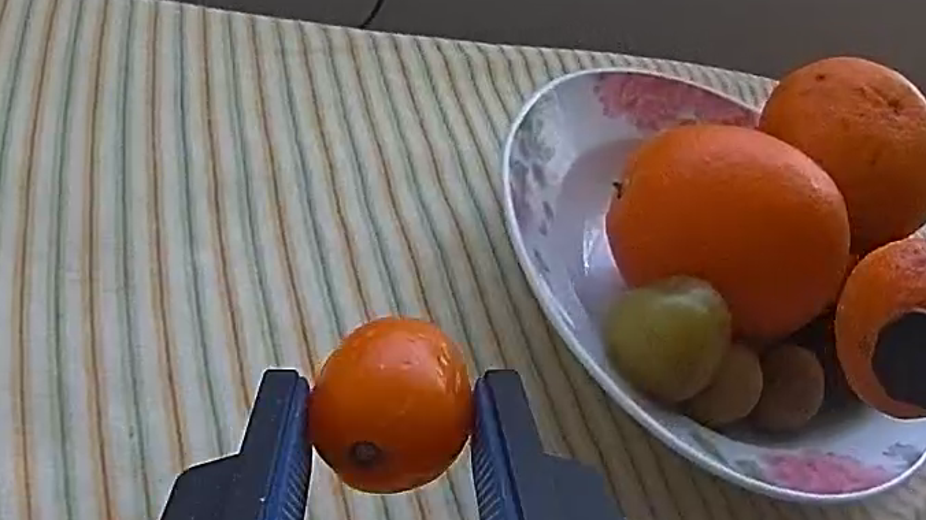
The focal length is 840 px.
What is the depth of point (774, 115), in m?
0.265
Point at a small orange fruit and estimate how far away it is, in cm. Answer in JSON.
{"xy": [389, 403], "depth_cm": 11.0}
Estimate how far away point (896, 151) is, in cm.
23.9
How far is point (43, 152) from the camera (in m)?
0.231
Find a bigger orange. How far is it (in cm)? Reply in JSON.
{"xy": [860, 118], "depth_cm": 24.3}
